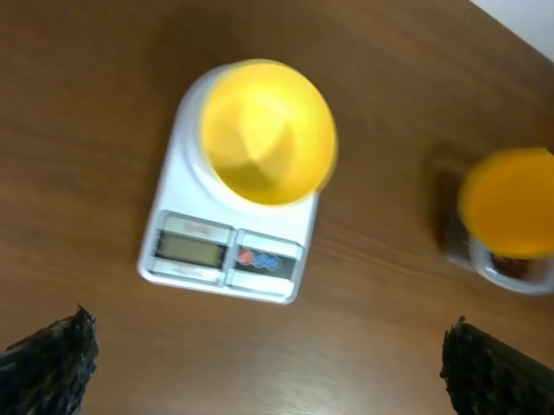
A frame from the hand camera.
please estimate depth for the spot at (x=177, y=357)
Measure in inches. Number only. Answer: 13.6
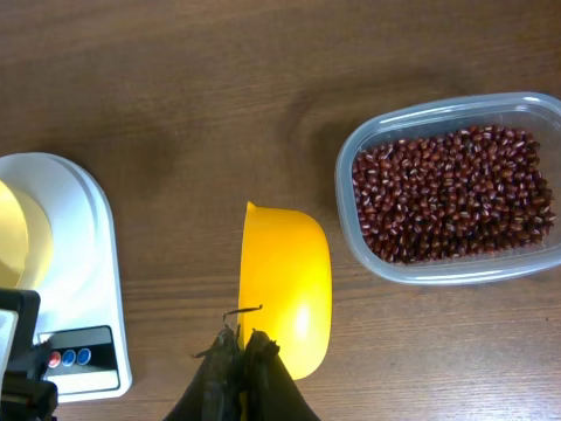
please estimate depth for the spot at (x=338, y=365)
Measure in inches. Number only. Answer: 12.6
